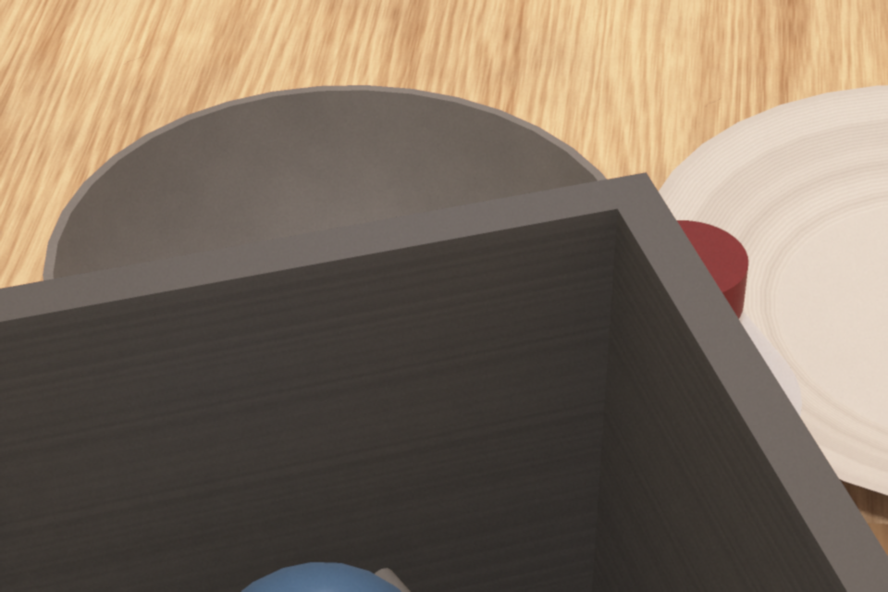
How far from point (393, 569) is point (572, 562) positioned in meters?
0.041

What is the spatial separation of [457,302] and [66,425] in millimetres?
77

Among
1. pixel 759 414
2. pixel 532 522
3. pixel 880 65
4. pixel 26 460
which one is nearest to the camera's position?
pixel 759 414

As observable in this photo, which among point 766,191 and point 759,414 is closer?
point 759,414

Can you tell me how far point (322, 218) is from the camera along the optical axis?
2.419 ft

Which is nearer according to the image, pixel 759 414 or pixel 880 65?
pixel 759 414

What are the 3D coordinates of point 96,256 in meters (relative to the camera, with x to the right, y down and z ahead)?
(-0.107, -0.012, 0.688)

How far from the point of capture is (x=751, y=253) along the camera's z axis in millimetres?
753

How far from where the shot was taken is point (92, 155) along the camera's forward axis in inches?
31.85

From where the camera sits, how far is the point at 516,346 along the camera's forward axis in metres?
0.435

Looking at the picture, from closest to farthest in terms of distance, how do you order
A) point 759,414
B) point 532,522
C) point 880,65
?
point 759,414 < point 532,522 < point 880,65

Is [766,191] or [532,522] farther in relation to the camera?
[766,191]

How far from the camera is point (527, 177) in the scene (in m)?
0.715

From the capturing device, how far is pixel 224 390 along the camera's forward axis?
16.54 inches

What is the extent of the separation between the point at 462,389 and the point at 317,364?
32mm

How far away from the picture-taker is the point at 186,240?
2.360ft

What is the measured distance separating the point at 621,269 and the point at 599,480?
5.9 centimetres

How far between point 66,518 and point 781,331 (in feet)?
1.156

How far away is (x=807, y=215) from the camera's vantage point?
77.2 centimetres

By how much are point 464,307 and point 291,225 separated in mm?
316

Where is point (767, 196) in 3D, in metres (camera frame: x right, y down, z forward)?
(0.112, -0.035, 0.772)

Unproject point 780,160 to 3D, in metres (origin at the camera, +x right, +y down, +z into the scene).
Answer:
(0.118, -0.048, 0.783)

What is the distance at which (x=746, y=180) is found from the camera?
0.773 meters
